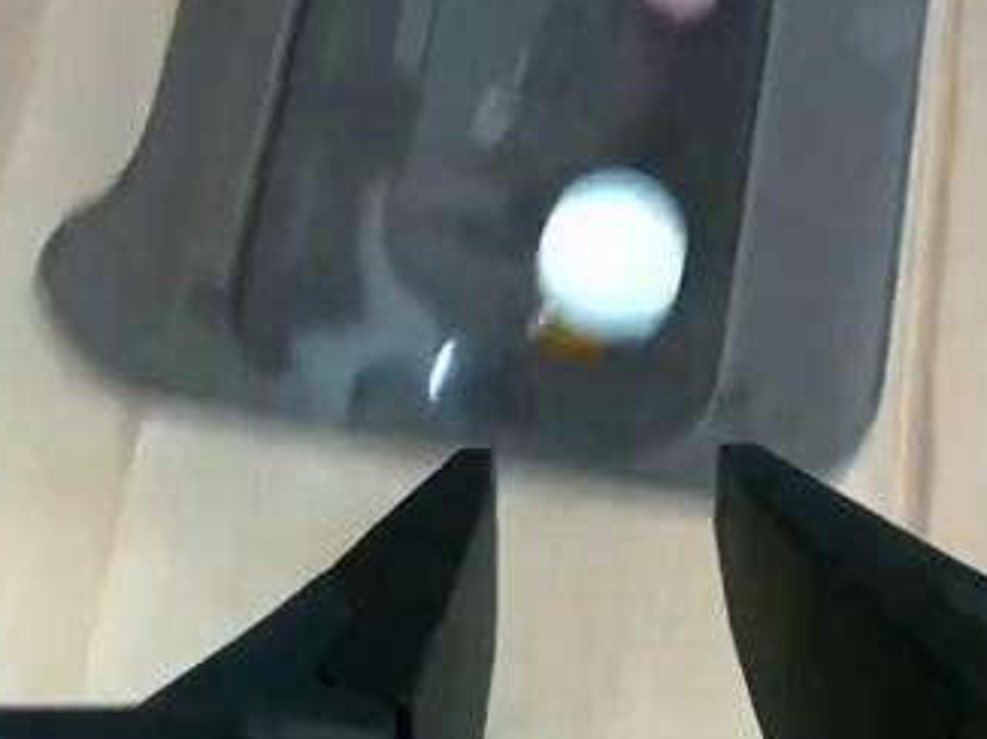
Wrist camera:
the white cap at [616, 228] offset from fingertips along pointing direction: 8 centimetres
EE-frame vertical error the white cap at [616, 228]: 1 centimetre up
